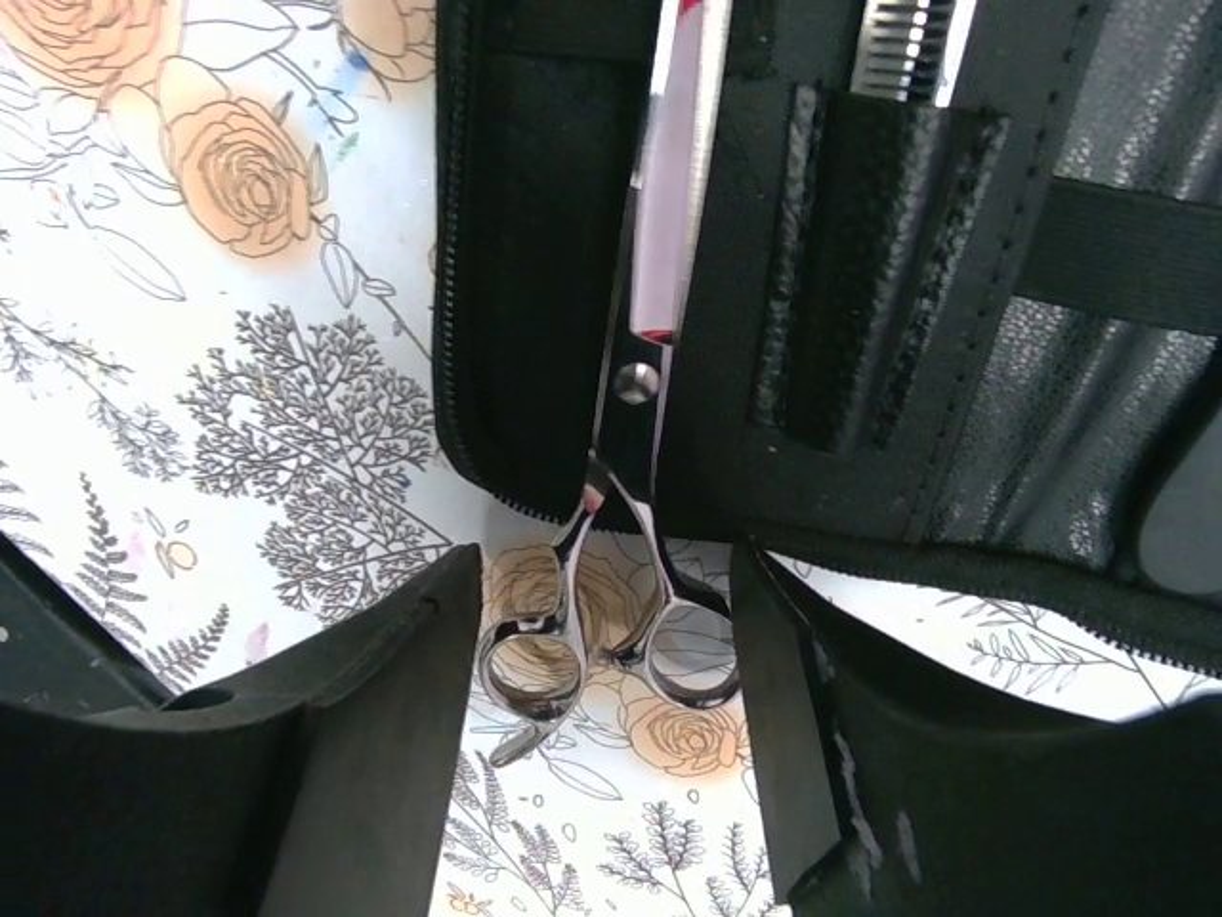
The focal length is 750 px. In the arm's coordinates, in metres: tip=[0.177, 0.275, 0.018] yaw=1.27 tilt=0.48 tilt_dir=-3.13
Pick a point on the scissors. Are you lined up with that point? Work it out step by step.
Scissors: pixel (663, 201)
Where the gripper would land: (609, 547)
Error right in the image ≈ 0.011 m
Error up in the image ≈ 0.068 m
Image right, in the arm's axes = (cos(yaw), sin(yaw)) = (cos(1.27), sin(1.27)) = (0.296, 0.955)
Image up, in the arm's axes = (-sin(yaw), cos(yaw)) = (-0.955, 0.296)
Move = error right · image right + error up · image up = 0.011 · (0.296, 0.955) + 0.068 · (-0.955, 0.296) = (-0.062, 0.031) m
New position = tip + move = (0.177, 0.275) + (-0.062, 0.031) = (0.115, 0.306) m
Length of the move = √((-0.062)² + 0.031²) = 0.069 m
Lined up (within 0.02 m)? 0.069 ≥ 0.02, so no
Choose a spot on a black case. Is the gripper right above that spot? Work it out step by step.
Black case: pixel (944, 383)
Where the gripper would land: (609, 547)
Error right in the image ≈ 0.057 m
Error up in the image ≈ 0.041 m
Image right, in the arm's axes = (cos(yaw), sin(yaw)) = (cos(1.27), sin(1.27)) = (0.296, 0.955)
Image up, in the arm's axes = (-sin(yaw), cos(yaw)) = (-0.955, 0.296)
Move = error right · image right + error up · image up = 0.057 · (0.296, 0.955) + 0.041 · (-0.955, 0.296) = (-0.022, 0.067) m
New position = tip + move = (0.177, 0.275) + (-0.022, 0.067) = (0.155, 0.342) m
Length of the move = √((-0.022)² + 0.067²) = 0.071 m
Lined up (within 0.02 m)? 0.071 ≥ 0.02, so no
